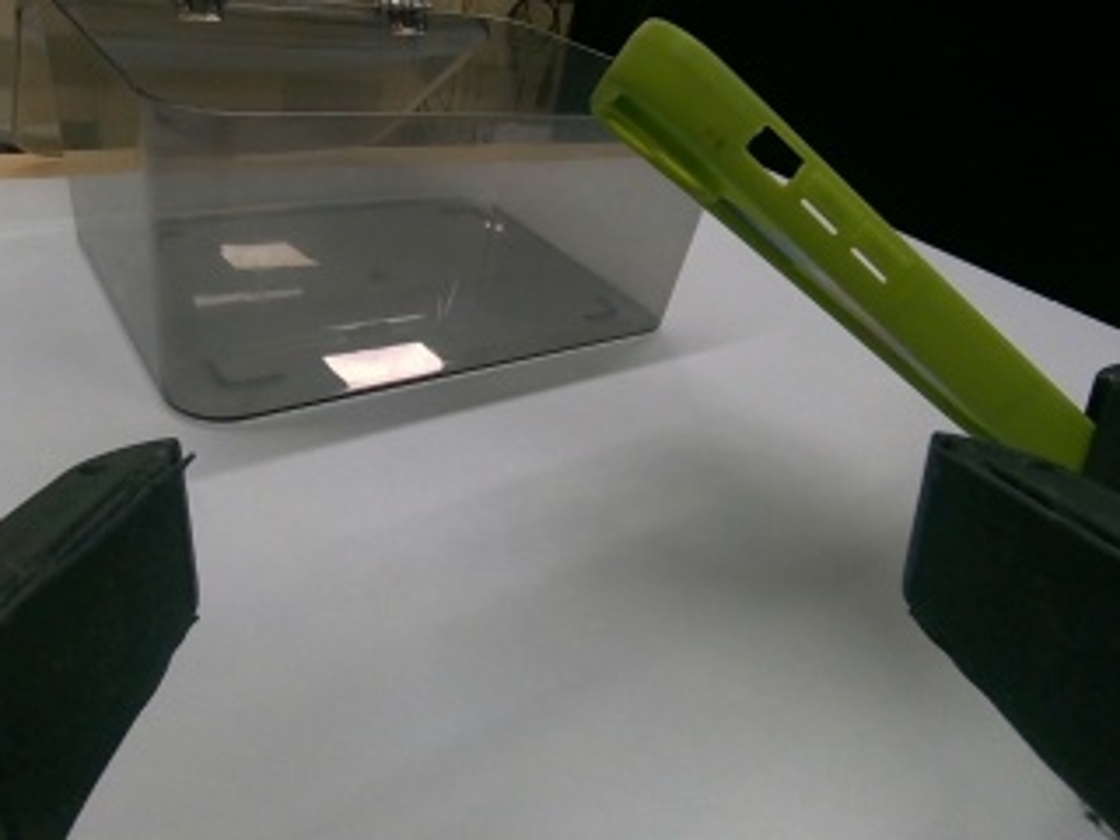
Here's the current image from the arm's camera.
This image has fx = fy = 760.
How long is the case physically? 12.4 cm.
